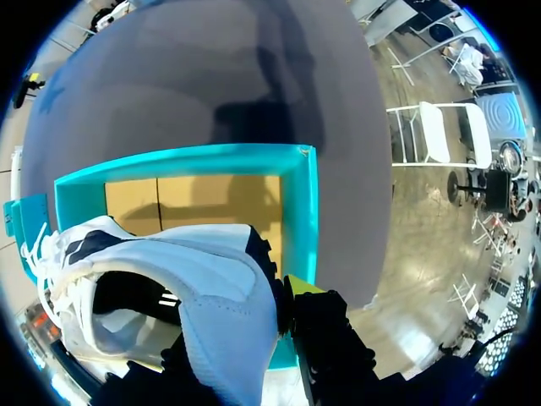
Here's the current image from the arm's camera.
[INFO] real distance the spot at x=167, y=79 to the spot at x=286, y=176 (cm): 30
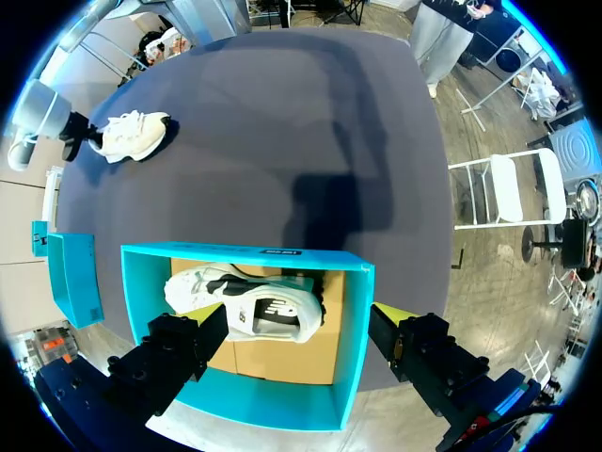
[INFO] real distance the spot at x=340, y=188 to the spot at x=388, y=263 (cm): 16
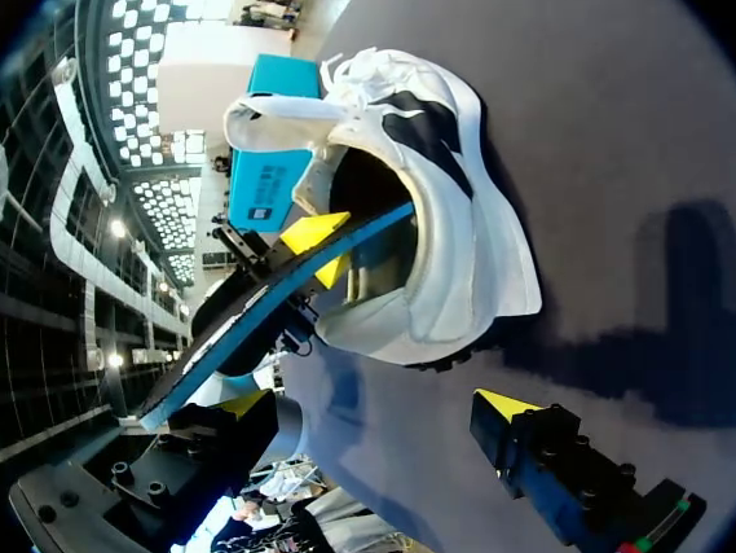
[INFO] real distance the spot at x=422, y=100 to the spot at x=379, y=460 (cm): 41
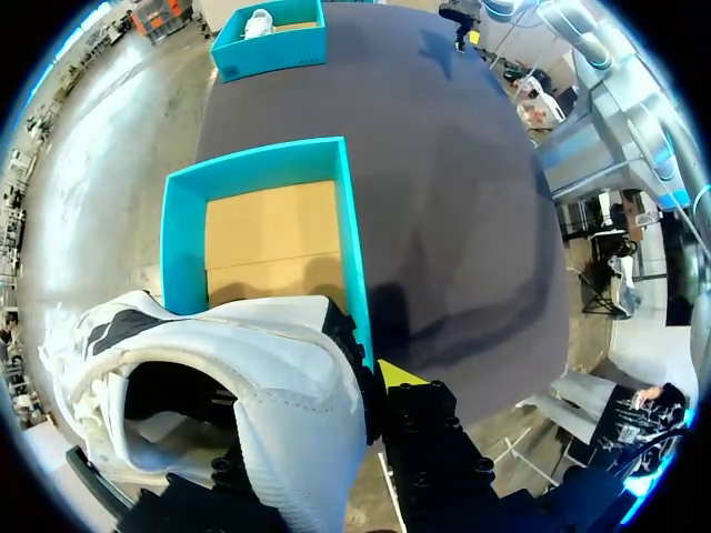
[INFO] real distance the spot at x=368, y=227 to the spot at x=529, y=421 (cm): 213
